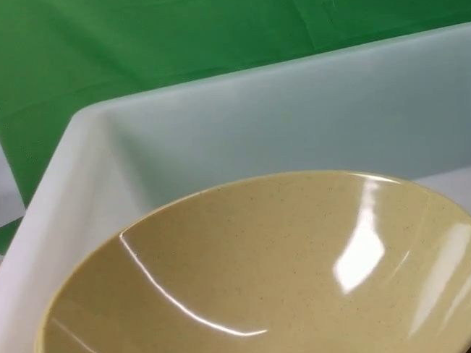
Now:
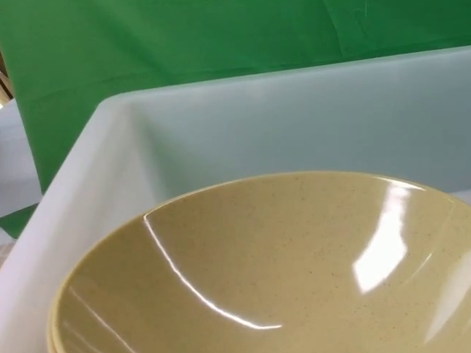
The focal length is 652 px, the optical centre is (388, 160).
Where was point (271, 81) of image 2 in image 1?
[243, 80]
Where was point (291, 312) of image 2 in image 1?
[278, 313]
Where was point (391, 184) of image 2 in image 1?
[367, 179]
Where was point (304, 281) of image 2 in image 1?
[289, 282]
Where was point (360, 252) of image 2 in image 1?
[342, 249]
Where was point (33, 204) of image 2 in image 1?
[17, 219]
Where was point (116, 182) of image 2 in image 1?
[95, 196]
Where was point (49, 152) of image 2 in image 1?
[28, 166]
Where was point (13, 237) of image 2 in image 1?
[0, 254]
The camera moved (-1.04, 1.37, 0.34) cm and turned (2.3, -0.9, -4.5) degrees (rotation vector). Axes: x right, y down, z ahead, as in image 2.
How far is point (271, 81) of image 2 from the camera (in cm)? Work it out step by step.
Same point in image 1: (243, 80)
Lens distortion: small
Without the rotation = (243, 80) rotated by (-2.3, 0.9, 4.5) degrees = (260, 96)
Disparity in y = 96 - 81 = 15 px
Pixels from centre = 96 - 160 = -64 px
Depth = (focal length * move down - pixels from centre * move ahead) / disparity = (652 * 1.37 - (-64) * 0.34) / 15 = (893.24 - (-21.76)) / 15 = 915 / 15 = 61.0 cm
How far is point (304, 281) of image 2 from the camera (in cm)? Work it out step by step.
Same point in image 1: (289, 282)
Lens distortion: small
Without the rotation = (289, 282) rotated by (-2.3, 0.9, 4.5) degrees = (288, 301)
Disparity in y = 301 - 281 = 20 px
Pixels from centre = 301 - 160 = 141 px
Depth = (focal length * move down - pixels from centre * move ahead) / disparity = (652 * 1.37 - 141 * 0.34) / 20 = (893.24 - 47.94) / 20 = 845.3 / 20 = 42.3 cm
